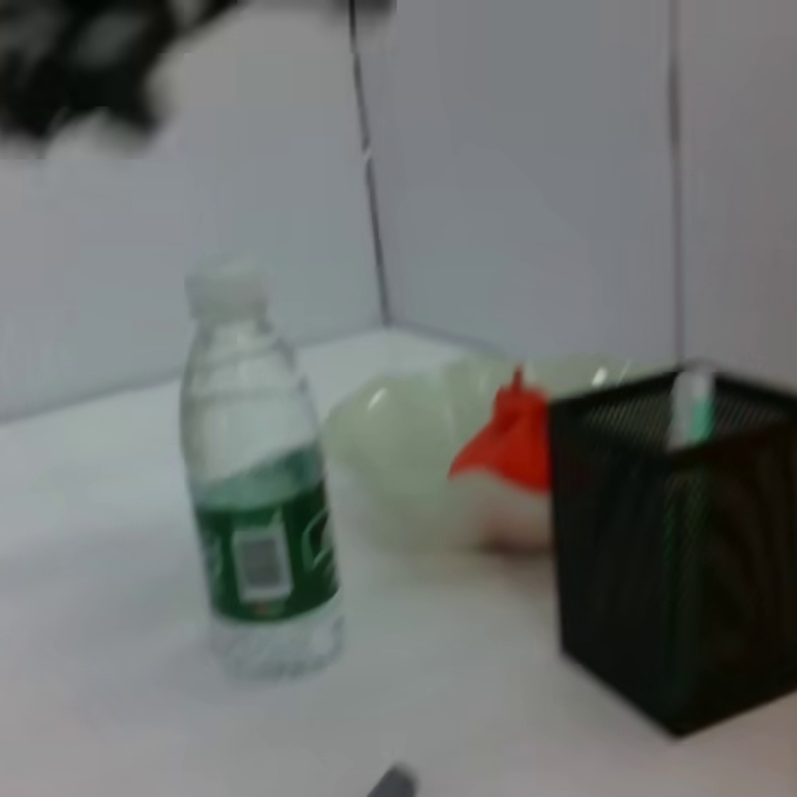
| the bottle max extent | 7.0 inches. |
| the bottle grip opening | 2.2 inches. |
